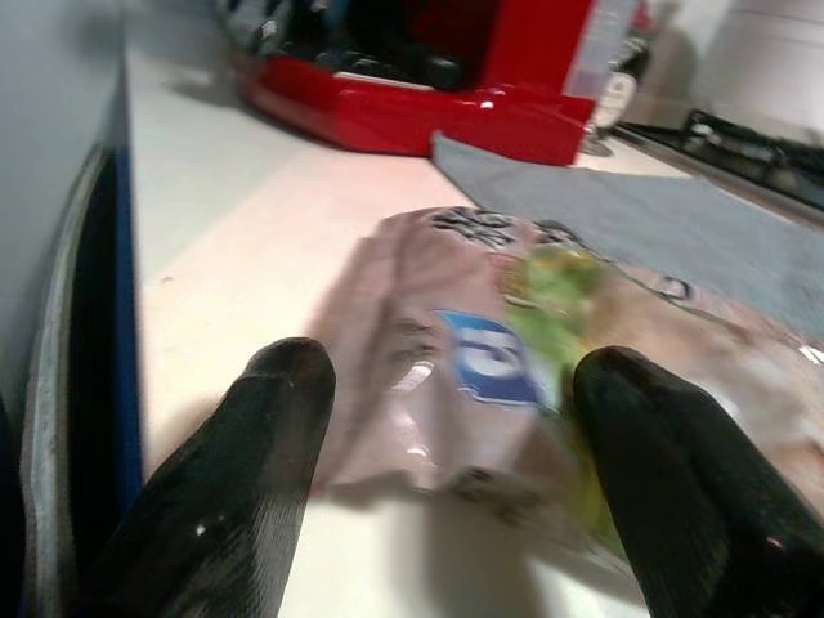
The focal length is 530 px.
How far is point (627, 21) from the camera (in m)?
0.36
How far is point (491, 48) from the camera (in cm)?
33.5
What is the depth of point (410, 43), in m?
0.37
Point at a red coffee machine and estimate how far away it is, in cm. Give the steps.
Pixel: (531, 58)
Endpoints: (241, 82), (601, 82)
Apparent size = 601 − 241 = 360 px
Physical size ≈ 25.3 cm
Distance from the camera = focal length × physical size / apparent size = 530 × 25.3 / 360 = 37.2 cm
